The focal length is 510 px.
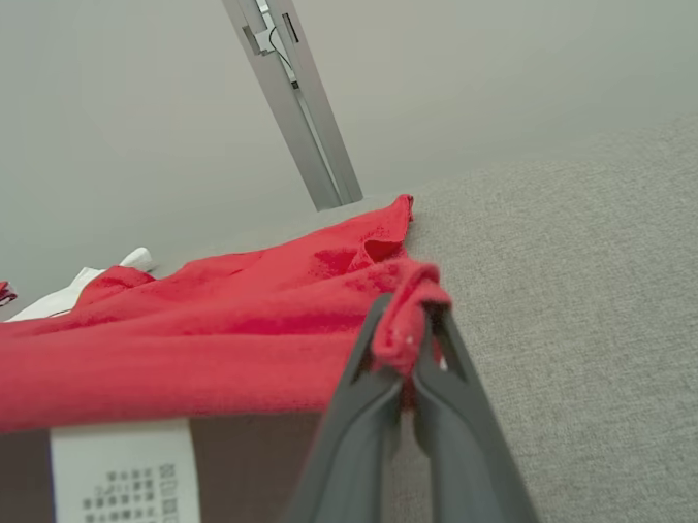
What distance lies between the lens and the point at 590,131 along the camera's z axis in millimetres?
664

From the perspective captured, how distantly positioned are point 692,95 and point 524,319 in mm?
582

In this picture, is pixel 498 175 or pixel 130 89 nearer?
pixel 498 175

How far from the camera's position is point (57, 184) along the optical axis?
0.793m

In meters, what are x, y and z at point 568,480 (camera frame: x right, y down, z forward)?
(0.076, 0.076, 0.170)

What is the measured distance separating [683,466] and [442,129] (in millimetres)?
583

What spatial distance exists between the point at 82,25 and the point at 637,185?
2.220ft

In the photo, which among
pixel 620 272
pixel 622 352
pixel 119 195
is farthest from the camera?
pixel 119 195

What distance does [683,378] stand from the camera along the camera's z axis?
18.5 centimetres

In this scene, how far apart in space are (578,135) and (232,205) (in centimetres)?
50.6

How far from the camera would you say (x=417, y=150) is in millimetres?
708

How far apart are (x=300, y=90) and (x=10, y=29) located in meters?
0.377

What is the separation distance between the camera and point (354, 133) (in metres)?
0.705

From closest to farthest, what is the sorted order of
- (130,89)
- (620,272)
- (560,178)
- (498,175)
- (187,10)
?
(620,272), (560,178), (498,175), (187,10), (130,89)

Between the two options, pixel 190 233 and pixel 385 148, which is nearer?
pixel 385 148

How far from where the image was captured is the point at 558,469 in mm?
174

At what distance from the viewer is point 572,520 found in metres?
0.160

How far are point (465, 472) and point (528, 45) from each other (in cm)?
66.1

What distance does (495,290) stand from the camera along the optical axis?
262 millimetres

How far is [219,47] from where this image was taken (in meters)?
0.661

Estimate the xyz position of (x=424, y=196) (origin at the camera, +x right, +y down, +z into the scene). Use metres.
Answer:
(0.060, -0.051, 0.397)

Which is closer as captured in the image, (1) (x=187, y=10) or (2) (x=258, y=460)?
(2) (x=258, y=460)

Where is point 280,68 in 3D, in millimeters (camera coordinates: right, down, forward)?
(-88, -250, 670)
